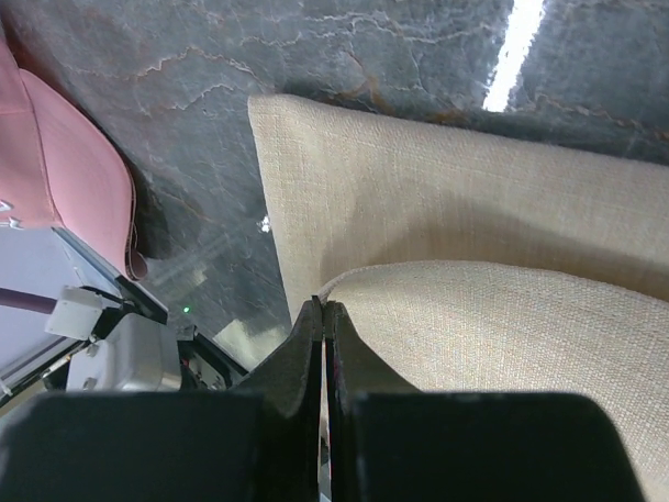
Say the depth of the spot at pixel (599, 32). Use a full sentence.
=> The distance between the lens and the spot at pixel (599, 32) is 96 millimeters.
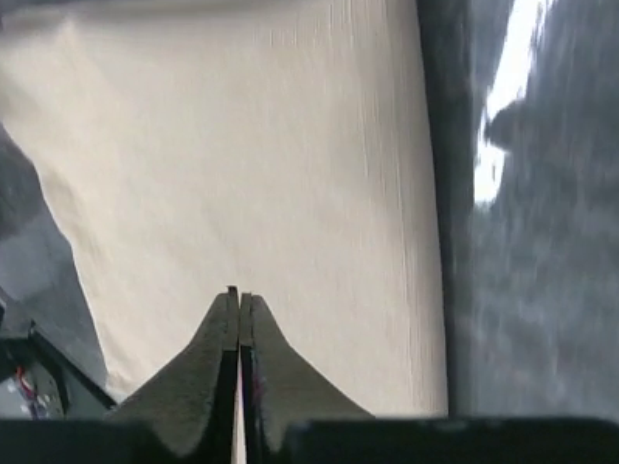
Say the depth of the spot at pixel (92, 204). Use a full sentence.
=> The distance between the lens and the spot at pixel (92, 204) is 336 millimeters.
